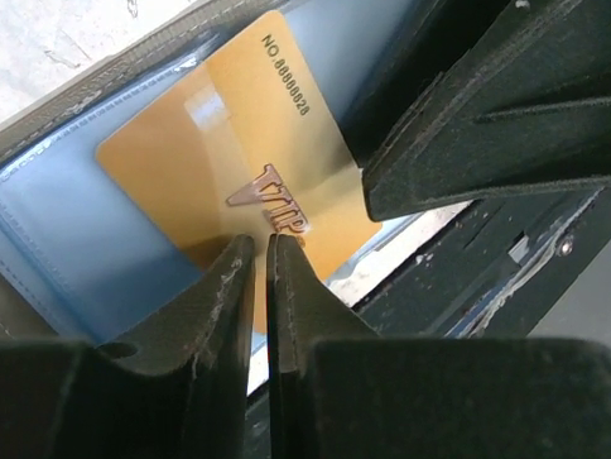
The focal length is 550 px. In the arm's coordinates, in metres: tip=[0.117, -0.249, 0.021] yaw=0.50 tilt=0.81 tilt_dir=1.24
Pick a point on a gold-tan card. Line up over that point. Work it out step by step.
Gold-tan card: at (231, 163)
Going straight down, the gripper lands at: (238, 230)
Error right in the image ≈ -0.007 m
Error up in the image ≈ 0.024 m
Image right, in the arm's axes = (cos(yaw), sin(yaw)) = (cos(0.50), sin(0.50)) = (0.878, 0.479)
Image up, in the arm's axes = (-sin(yaw), cos(yaw)) = (-0.479, 0.878)
Move = error right * image right + error up * image up = -0.007 * (0.878, 0.479) + 0.024 * (-0.479, 0.878) = (-0.018, 0.018) m
Target = tip + move = (0.117, -0.249) + (-0.018, 0.018) = (0.099, -0.231) m
Distance to move = sqrt((-0.018)^2 + 0.018^2) = 0.025 m
Lined up before moving (within 0.02 m)? 0.025 >= 0.02, so no
